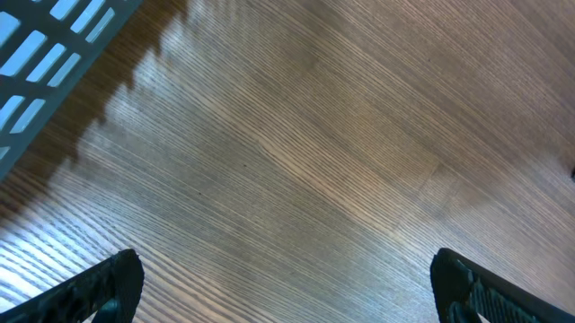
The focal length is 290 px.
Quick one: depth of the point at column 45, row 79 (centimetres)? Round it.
18 cm
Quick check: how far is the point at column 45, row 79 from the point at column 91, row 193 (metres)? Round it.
0.10 m
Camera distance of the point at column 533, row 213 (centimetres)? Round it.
33 cm
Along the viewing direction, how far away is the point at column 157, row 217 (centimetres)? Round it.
25 cm
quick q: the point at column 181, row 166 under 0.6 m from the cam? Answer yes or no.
yes
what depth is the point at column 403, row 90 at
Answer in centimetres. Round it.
29 cm
